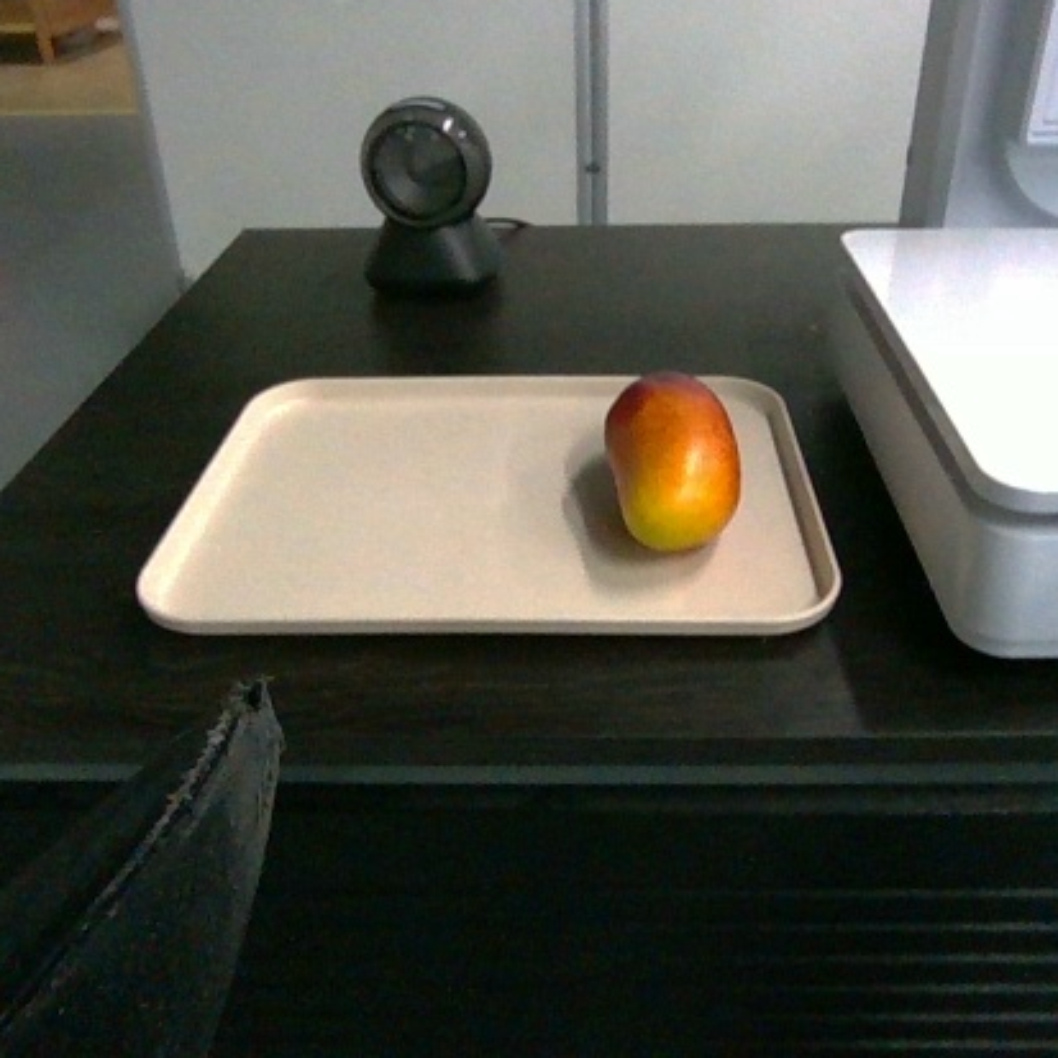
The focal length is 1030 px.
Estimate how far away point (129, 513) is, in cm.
50.7
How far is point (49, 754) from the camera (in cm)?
39.0
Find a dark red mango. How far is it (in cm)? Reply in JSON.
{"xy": [672, 462], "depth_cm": 45.1}
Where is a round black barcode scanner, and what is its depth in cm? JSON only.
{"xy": [429, 195], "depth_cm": 72.5}
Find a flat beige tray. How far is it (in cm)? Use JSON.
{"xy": [418, 523], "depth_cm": 49.3}
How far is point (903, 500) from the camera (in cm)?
45.7
